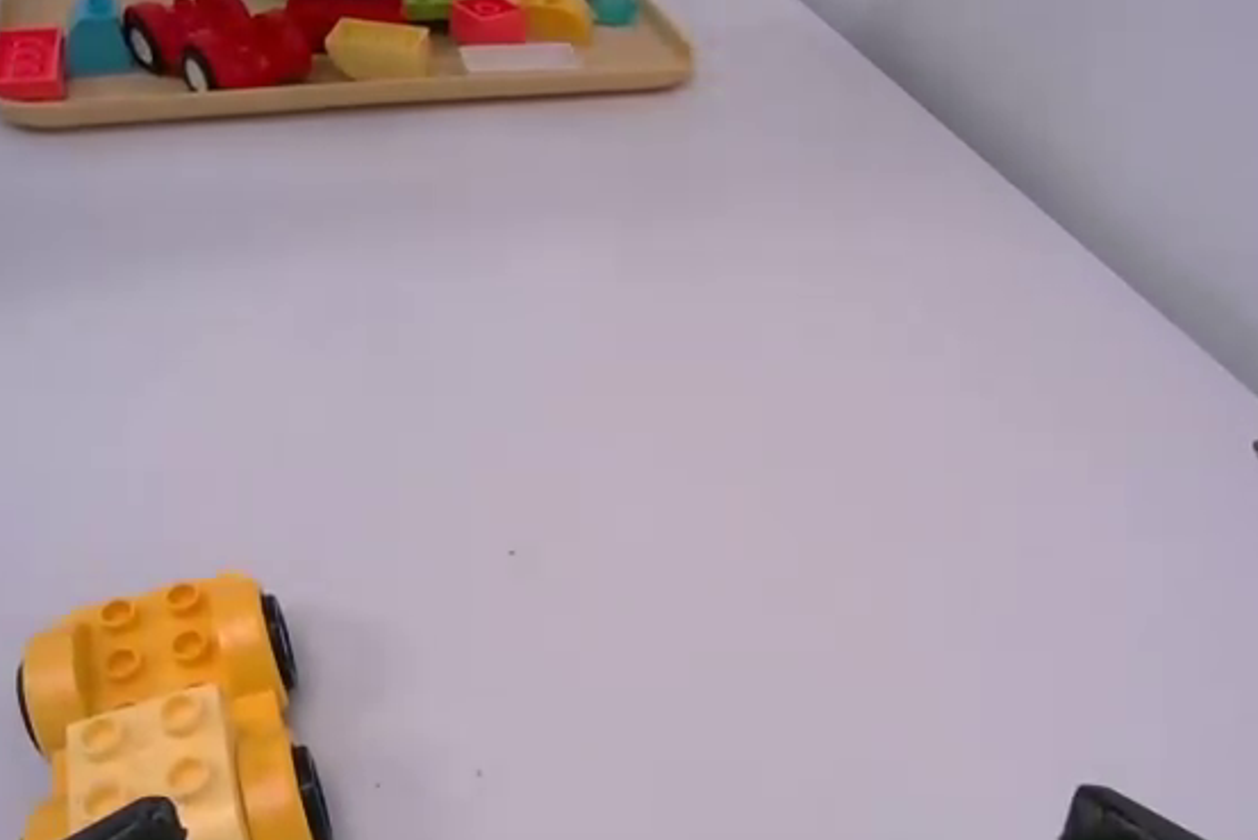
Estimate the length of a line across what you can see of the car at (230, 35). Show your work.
Physical size ~ 9.2 cm
Endpoints: (128, 42), (301, 31)
Apparent size = sqrt((301 - 128)**2 + (42 - 31)**2) = 173 px
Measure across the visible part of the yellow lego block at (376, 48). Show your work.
Physical size ~ 5.3 cm
Endpoints: (326, 48), (428, 48)
Apparent size = 428 - 326 = 102 px
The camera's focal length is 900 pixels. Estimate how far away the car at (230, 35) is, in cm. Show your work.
Distance from the camera = focal length * physical size / apparent size = 900 * 9.2 / 173 = 47.9 cm
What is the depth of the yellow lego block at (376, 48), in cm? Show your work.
Distance from the camera = focal length * physical size / apparent size = 900 * 5.3 / 102 = 46.8 cm
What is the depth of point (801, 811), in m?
0.235
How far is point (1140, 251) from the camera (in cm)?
44.3
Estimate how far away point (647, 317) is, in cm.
37.3
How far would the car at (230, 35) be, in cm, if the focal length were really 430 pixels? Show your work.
Distance from the camera = focal length * physical size / apparent size = 430 * 9.2 / 173 = 22.9 cm
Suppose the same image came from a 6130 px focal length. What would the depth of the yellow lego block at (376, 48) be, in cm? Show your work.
Distance from the camera = focal length * physical size / apparent size = 6130 * 5.3 / 102 = 318.5 cm
